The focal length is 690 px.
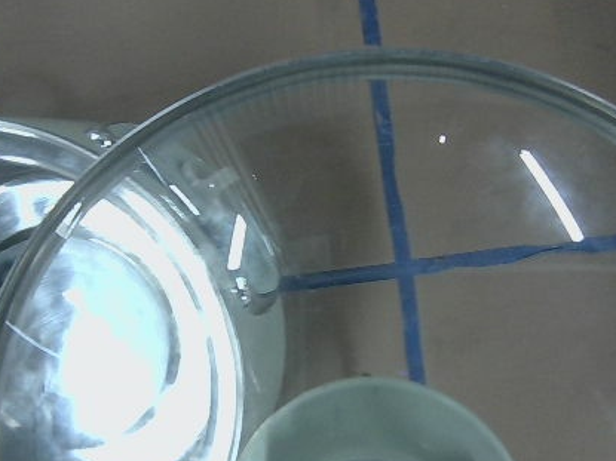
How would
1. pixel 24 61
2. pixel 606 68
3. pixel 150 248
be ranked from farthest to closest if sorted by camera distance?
pixel 24 61 → pixel 606 68 → pixel 150 248

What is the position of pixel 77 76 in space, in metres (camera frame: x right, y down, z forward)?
(-0.141, -0.094, 0.429)

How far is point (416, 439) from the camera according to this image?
0.150 metres

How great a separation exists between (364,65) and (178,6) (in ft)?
0.821

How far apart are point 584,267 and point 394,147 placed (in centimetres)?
13.4

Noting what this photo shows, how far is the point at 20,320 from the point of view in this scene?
21.4cm

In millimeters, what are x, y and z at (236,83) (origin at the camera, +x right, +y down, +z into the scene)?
(-21, -42, 202)

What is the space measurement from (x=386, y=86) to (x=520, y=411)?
0.701 ft

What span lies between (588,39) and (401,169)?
12.9cm

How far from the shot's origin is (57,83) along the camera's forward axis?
0.430 meters

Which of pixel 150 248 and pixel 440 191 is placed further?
pixel 440 191

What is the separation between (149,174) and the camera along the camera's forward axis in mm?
240

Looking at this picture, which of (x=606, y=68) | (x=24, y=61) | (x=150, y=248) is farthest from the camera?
(x=24, y=61)

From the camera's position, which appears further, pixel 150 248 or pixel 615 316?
pixel 615 316

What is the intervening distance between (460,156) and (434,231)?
0.047 m

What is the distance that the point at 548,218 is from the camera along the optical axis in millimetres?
409

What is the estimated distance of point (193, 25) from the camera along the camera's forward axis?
16.54 inches

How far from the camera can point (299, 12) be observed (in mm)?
414

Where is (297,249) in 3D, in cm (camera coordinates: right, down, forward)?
(-0.6, 1.2, 42.2)

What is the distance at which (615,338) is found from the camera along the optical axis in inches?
16.17

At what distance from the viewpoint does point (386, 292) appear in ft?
1.381

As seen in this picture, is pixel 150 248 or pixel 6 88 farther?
pixel 6 88

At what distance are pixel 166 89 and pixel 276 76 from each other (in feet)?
0.774
